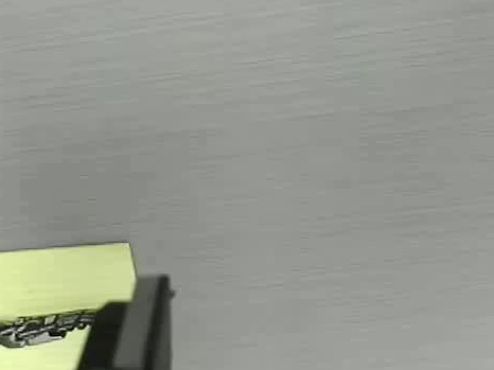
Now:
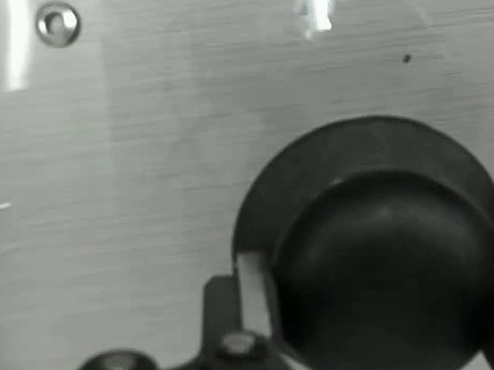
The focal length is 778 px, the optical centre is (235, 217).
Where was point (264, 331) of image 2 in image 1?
on the gripper
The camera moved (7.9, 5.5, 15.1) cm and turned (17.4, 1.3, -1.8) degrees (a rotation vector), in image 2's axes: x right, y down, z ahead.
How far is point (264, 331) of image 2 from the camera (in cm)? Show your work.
In image 1: it moves with the camera, so can't triangulate
Depth ≈ 13.2 cm
